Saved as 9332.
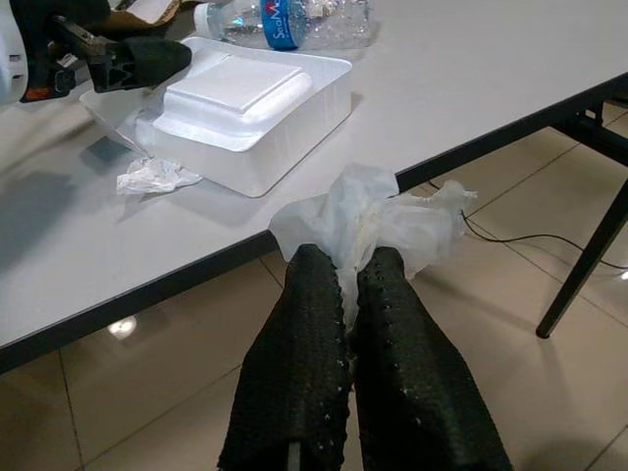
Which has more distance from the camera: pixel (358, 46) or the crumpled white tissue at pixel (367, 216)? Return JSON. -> {"value": "pixel (358, 46)"}
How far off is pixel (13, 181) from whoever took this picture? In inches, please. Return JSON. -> {"value_in": 10.4}
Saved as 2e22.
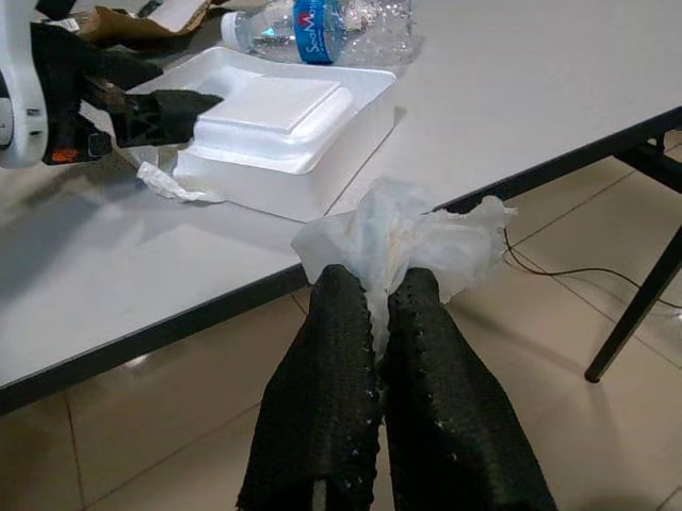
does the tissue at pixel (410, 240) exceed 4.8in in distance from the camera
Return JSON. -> {"value": false}
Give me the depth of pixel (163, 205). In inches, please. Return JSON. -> {"value_in": 9.5}
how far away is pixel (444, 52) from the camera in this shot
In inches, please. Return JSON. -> {"value_in": 13.3}
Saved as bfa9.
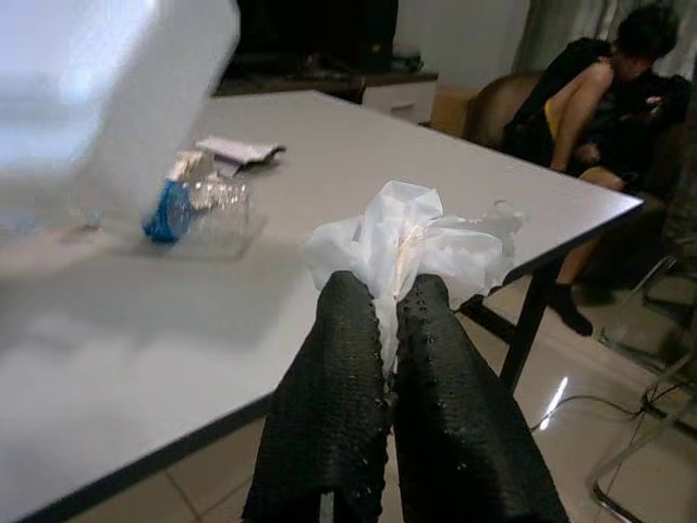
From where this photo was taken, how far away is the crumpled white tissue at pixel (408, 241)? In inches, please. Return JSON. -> {"value_in": 3.8}
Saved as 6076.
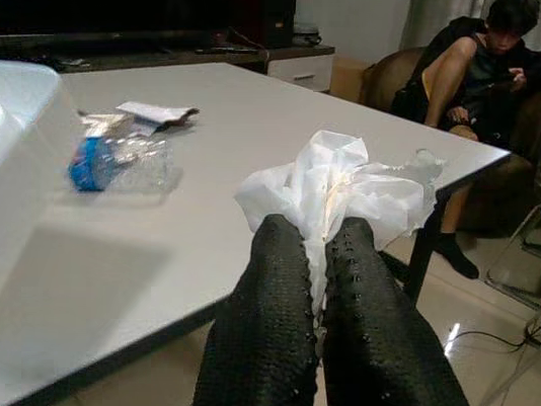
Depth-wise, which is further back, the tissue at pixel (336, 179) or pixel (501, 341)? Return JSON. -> {"value": "pixel (501, 341)"}
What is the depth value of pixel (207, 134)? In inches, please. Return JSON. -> {"value_in": 22.0}
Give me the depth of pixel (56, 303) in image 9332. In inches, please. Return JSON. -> {"value_in": 7.4}
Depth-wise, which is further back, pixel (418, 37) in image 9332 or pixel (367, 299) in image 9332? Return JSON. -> {"value": "pixel (418, 37) in image 9332"}
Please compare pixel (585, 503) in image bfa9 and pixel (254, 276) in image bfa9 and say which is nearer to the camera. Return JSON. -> {"value": "pixel (254, 276) in image bfa9"}
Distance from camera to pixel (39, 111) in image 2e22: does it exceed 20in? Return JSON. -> {"value": false}
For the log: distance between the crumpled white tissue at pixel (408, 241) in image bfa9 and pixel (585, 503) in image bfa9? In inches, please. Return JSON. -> {"value_in": 41.9}
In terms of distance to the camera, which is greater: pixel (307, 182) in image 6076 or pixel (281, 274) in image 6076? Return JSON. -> {"value": "pixel (307, 182) in image 6076"}
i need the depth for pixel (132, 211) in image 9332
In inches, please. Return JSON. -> {"value_in": 8.9}
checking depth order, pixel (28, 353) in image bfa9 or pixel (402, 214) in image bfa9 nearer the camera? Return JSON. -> {"value": "pixel (402, 214) in image bfa9"}
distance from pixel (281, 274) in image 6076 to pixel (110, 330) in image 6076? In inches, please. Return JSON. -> {"value_in": 8.5}
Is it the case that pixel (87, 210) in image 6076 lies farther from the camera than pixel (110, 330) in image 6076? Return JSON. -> {"value": true}
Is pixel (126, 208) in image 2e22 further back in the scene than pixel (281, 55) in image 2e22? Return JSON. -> {"value": false}
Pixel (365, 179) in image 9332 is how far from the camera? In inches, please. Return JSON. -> {"value_in": 3.7}
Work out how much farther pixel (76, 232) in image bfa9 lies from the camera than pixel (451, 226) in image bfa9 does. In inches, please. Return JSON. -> {"value_in": 10.9}
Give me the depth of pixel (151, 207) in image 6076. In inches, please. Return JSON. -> {"value_in": 14.9}
